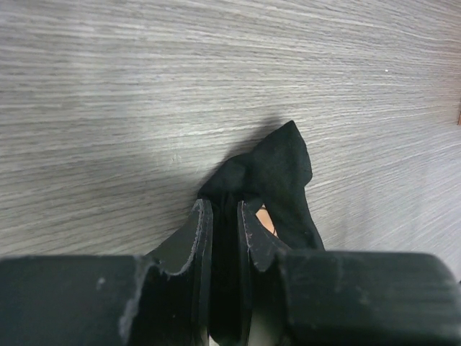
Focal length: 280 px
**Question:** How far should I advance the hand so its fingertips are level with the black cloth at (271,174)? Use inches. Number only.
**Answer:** 1.2

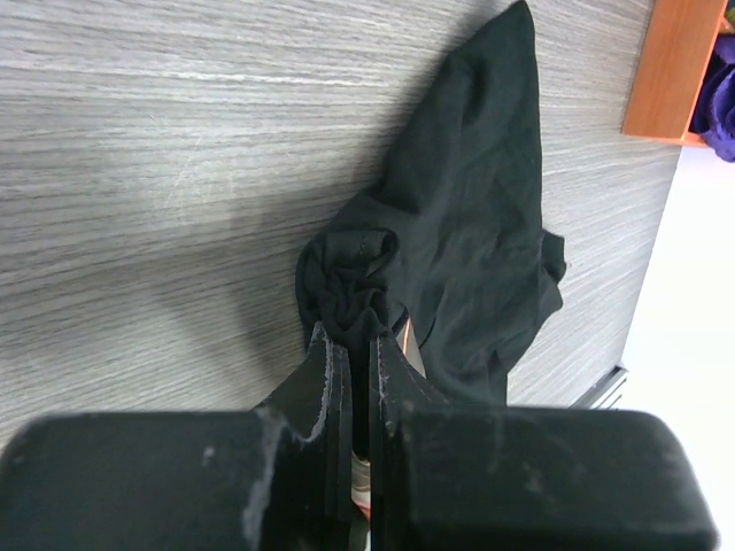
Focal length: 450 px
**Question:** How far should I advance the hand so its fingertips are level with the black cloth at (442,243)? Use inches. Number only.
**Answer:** 3.2

